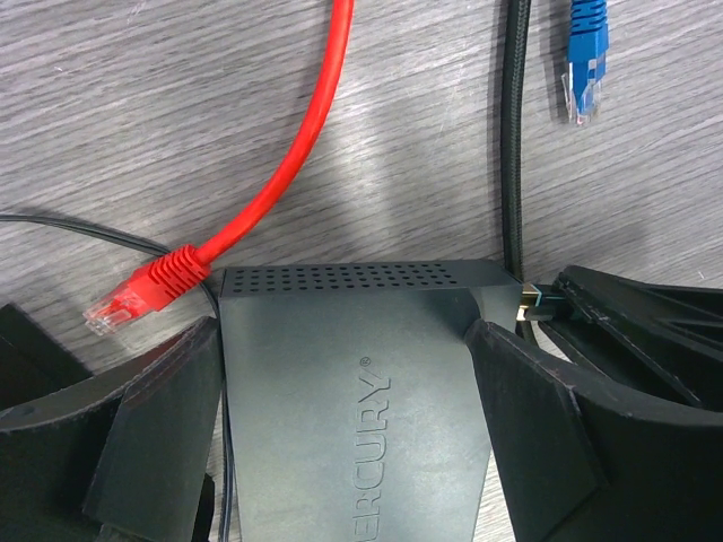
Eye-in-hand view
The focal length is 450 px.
Prompt: Tell me the sideways offset of the blue plug @ (589, 45) relative to the end effector.
A) 0.072 m right
B) 0.072 m left
Response: A

Prompt: If the end effector travels 0.039 m straight along where it's pointed, does it stop short of the blue plug @ (589, 45)?
A) Yes
B) No
Response: A

